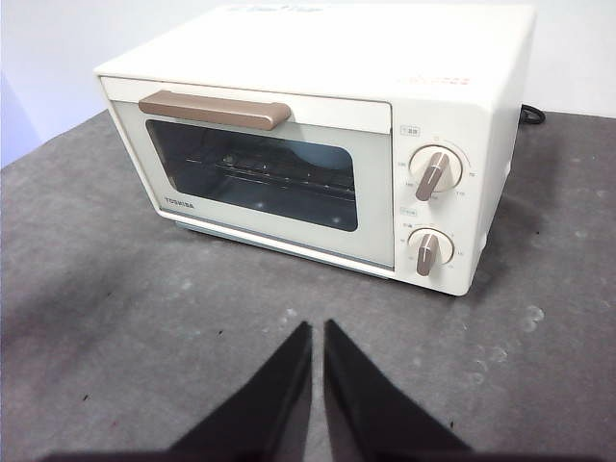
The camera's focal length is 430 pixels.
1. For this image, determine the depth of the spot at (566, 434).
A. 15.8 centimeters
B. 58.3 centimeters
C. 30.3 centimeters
C. 30.3 centimeters
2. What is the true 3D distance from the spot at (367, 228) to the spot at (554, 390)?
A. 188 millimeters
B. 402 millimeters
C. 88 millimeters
A. 188 millimeters
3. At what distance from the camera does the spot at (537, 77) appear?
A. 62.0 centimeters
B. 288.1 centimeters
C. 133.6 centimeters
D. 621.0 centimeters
A. 62.0 centimeters
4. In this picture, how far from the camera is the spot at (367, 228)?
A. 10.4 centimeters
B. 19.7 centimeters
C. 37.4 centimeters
C. 37.4 centimeters
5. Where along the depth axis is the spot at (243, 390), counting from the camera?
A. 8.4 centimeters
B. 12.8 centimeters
A. 8.4 centimeters
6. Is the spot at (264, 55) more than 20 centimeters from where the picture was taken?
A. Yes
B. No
A. Yes
